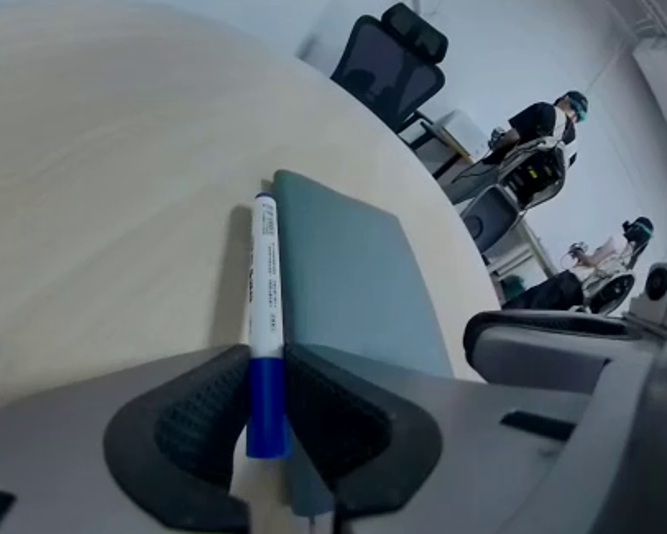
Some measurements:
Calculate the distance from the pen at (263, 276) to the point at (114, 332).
Looks like 76 mm.

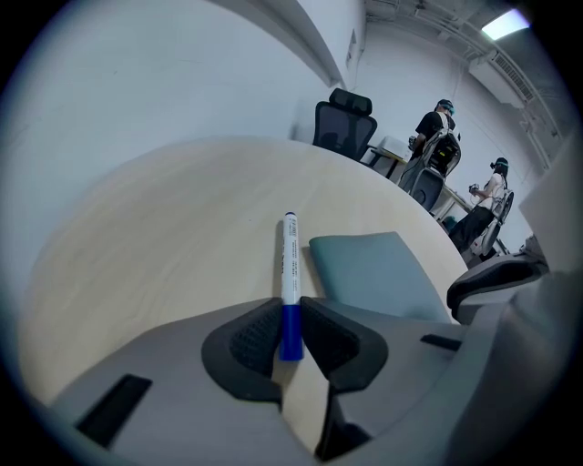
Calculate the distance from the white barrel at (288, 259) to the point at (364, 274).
Looks like 79 mm.

